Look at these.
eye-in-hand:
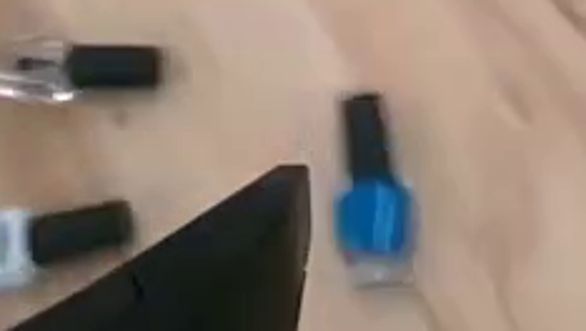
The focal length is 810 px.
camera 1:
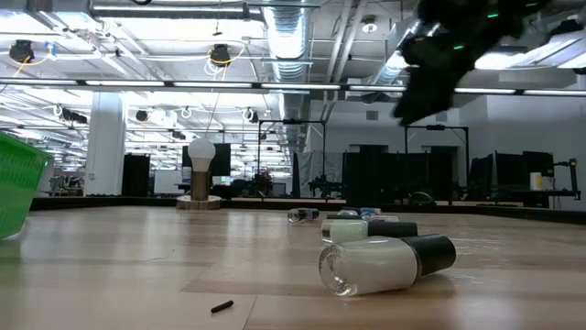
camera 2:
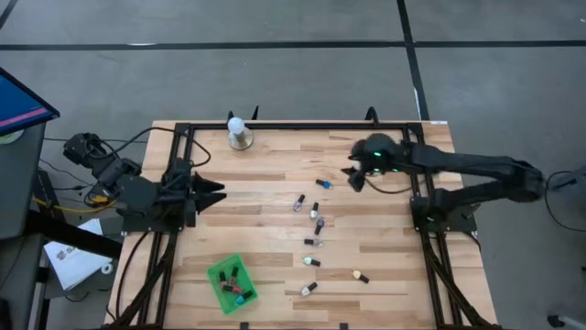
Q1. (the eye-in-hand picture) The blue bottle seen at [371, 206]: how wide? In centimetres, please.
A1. approx. 2.0 cm

